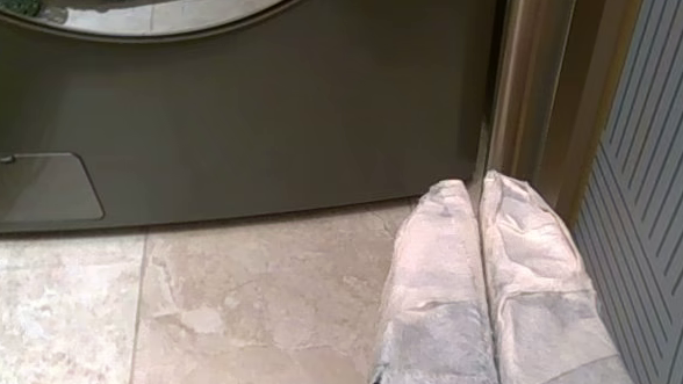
How far is the spot at pixel (680, 328) from me, looking through this camera? About 328 mm
Under 600 mm from the camera, the spot at pixel (245, 201)? Return a boolean. False
Next, the distance between the spot at pixel (132, 169) and the spot at pixel (99, 19). About 206 mm
Tell me how far into the scene the spot at pixel (677, 376) sits, measured from the camera. About 333 mm
camera to the spot at pixel (345, 88) distance pls About 822 mm
Would you say the spot at pixel (99, 19) is behind the spot at pixel (37, 354), depth-wise, from the camera's view? Return a boolean. False
How far from the camera would you say the spot at pixel (132, 169) is? About 881 mm
How much is the distance from the spot at pixel (677, 376) to the spot at pixel (245, 201)? About 662 mm
